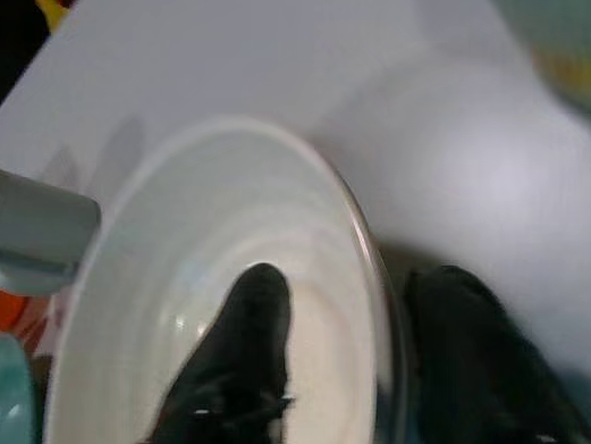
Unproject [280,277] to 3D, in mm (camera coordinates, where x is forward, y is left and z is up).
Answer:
(103, 3, -12)

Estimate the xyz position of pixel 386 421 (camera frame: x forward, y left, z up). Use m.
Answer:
(0.087, -0.017, -0.038)

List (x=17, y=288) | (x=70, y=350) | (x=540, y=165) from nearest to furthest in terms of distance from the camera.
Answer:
1. (x=540, y=165)
2. (x=70, y=350)
3. (x=17, y=288)

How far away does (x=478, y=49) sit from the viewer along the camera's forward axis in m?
0.160

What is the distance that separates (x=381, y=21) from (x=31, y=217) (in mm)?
262

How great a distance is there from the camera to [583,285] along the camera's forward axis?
118 millimetres

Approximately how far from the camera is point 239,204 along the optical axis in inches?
6.88

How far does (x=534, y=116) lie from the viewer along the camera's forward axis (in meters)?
0.140

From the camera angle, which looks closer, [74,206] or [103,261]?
[103,261]

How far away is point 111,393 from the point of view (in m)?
0.189

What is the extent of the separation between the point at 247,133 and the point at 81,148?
337 millimetres

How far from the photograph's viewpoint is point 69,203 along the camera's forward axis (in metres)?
0.346

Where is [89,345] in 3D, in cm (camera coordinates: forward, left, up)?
(18.9, 8.4, -5.0)

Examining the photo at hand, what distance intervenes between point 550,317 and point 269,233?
0.098 metres

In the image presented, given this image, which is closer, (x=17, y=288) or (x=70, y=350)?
(x=70, y=350)

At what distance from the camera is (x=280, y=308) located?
0.092m

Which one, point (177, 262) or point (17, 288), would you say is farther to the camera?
point (17, 288)

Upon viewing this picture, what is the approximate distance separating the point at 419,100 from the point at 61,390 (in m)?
0.177

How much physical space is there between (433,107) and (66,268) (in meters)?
0.287

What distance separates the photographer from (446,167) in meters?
0.157

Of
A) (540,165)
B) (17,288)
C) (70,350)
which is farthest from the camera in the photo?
(17,288)

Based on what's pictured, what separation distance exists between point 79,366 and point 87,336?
1.2 cm

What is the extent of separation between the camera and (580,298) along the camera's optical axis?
4.65 inches
